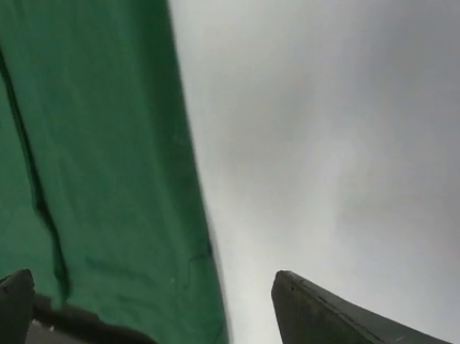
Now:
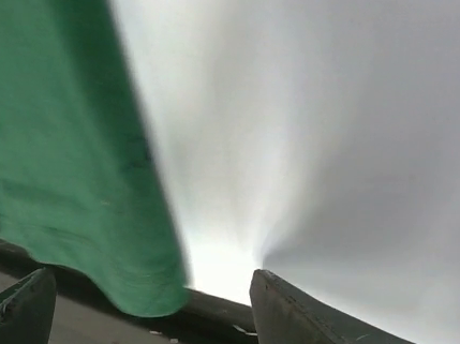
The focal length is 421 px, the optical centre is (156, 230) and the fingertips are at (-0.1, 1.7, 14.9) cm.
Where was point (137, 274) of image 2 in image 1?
[194, 333]
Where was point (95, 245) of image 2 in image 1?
[160, 311]
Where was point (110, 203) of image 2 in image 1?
[179, 280]
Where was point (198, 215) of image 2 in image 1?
[243, 295]
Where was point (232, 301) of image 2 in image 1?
out of view
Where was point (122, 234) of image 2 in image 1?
[186, 303]
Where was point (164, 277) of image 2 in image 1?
[213, 337]
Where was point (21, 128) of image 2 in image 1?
[114, 223]
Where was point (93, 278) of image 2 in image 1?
[153, 337]
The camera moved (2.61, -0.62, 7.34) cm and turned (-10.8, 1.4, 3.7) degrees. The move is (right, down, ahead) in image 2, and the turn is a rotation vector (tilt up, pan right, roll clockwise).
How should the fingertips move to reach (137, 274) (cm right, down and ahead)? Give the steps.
In image 1: (194, 333)
Lens distortion: small
Corrected for the turn = (194, 333) rotated by (10.8, -1.4, -3.7) degrees = (187, 249)
Disparity in x = 187 - 137 = 50 px
Pixels from centre = 187 - 156 = 31 px
Depth = (focal length * move right - pixels from centre * move ahead) / disparity = (421 * 2.61 - 31 * 7.34) / 50 = (1098.81 - 227.54) / 50 = 871.27 / 50 = 17.4 cm
Right of the camera = (x - centre x) * depth / focal length = (137 - 156) * 17.4 / 421 = -0.8 cm
Down from the camera = (y - centre y) * depth / focal length = (274 - 230) * 17.4 / 421 = 1.8 cm
Offset = (right, down, depth) - fingertips = (-0.8, 1.8, 17.4) - (-0.1, 1.7, 14.9) = (-0.7, 0.1, 2.5) cm
If I closed now, would that point be between the fingertips? no
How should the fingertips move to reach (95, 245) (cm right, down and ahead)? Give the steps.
In image 1: (160, 311)
Lens distortion: small
Corrected for the turn = (160, 311) rotated by (10.8, -1.4, -3.7) degrees = (152, 231)
Disparity in x = 152 - 95 = 57 px
Pixels from centre = 152 - 156 = -4 px
Depth = (focal length * move right - pixels from centre * move ahead) / disparity = (421 * 2.61 - (-4) * 7.34) / 57 = (1098.81 - (-29.36)) / 57 = 1128.17 / 57 = 19.8 cm
Right of the camera = (x - centre x) * depth / focal length = (95 - 156) * 19.8 / 421 = -2.9 cm
Down from the camera = (y - centre y) * depth / focal length = (245 - 230) * 19.8 / 421 = 0.7 cm
Offset = (right, down, depth) - fingertips = (-2.9, 0.7, 19.8) - (-0.1, 1.7, 14.9) = (-2.8, -1.0, 4.9) cm
If I closed now, would that point be between the fingertips? no
